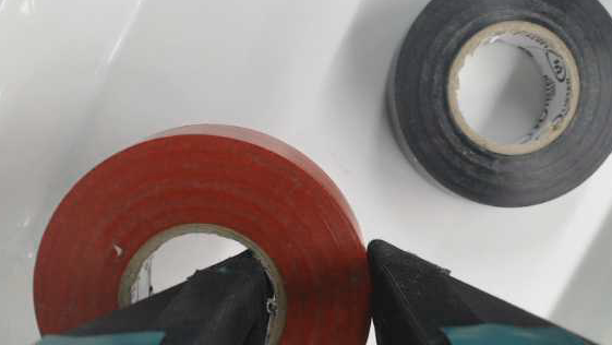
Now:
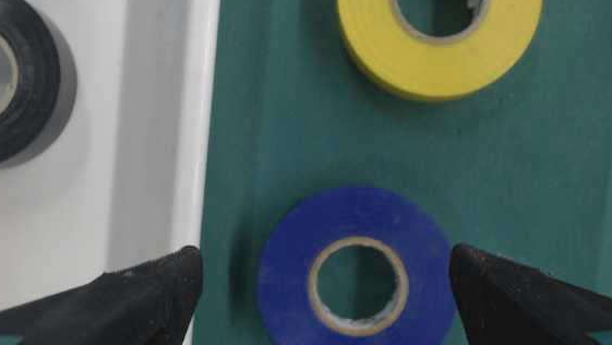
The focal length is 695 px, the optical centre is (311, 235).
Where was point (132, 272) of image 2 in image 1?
on the gripper
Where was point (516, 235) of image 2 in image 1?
out of view
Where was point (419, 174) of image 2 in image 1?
out of view
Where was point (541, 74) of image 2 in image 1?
out of view
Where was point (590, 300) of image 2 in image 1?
on the gripper
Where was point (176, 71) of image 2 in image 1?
out of view
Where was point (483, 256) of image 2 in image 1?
on the gripper
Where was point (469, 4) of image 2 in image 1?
out of view
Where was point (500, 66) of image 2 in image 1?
out of view
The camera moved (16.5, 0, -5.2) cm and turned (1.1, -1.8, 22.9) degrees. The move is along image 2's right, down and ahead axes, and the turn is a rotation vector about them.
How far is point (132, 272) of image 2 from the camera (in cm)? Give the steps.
In image 1: it moves with the camera, so can't triangulate
Depth ~ 14.0 cm
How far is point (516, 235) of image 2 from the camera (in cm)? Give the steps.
In image 1: out of view, so can't triangulate
Depth ~ 27.3 cm
